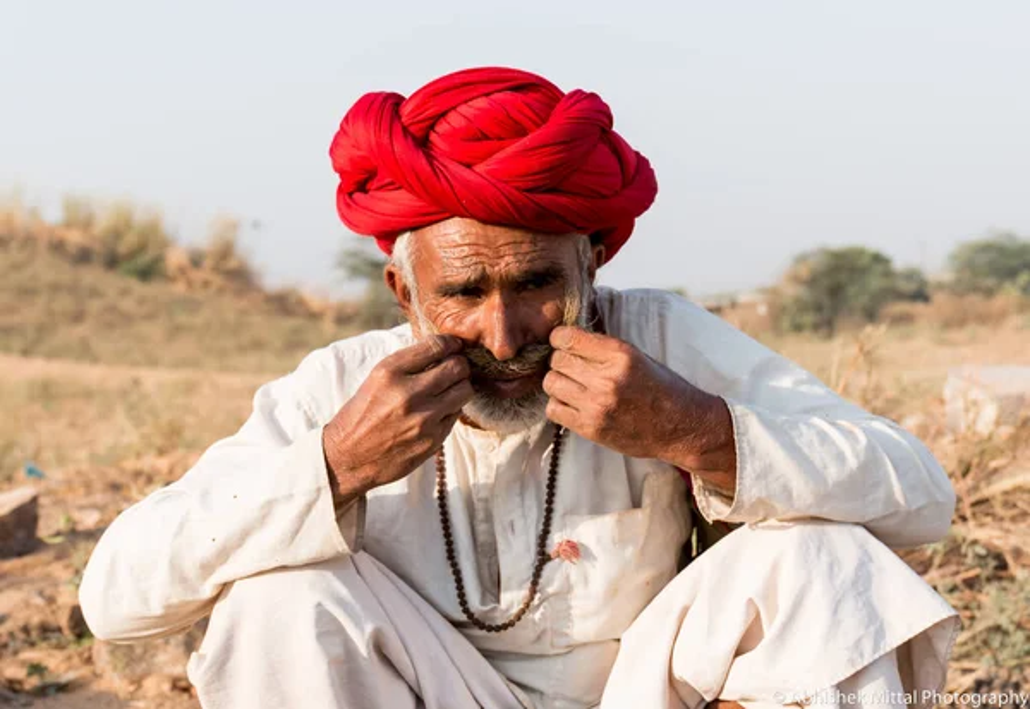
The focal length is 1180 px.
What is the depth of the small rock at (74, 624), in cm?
437.1
